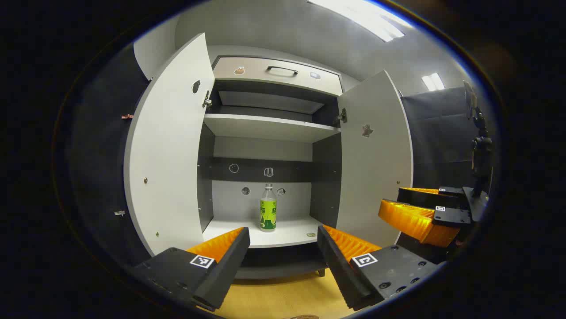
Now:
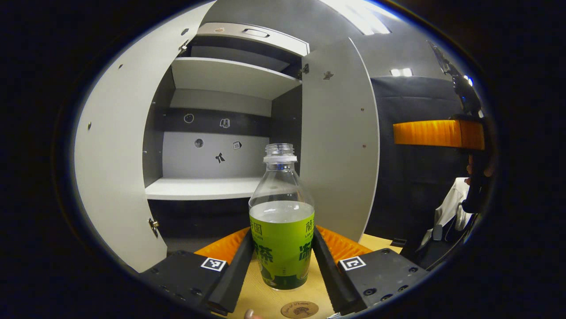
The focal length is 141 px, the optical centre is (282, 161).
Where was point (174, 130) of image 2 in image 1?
[221, 179]
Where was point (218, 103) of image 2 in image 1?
[260, 151]
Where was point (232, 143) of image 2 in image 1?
[276, 190]
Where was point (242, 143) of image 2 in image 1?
[286, 189]
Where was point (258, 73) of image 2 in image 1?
[294, 127]
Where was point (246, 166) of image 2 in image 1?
[290, 210]
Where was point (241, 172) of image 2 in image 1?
[286, 215]
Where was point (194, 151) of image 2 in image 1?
[242, 197]
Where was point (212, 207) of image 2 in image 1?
hidden
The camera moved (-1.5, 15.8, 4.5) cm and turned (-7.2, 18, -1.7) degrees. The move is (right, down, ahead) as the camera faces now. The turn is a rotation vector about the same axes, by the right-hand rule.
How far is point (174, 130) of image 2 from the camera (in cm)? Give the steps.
Same point in image 1: (221, 179)
Lens distortion: too large to triangulate
Depth by eye ≈ 44.9 cm
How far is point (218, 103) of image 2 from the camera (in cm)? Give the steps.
Same point in image 1: (260, 151)
Lens distortion: too large to triangulate
Depth by eye ≈ 54.1 cm
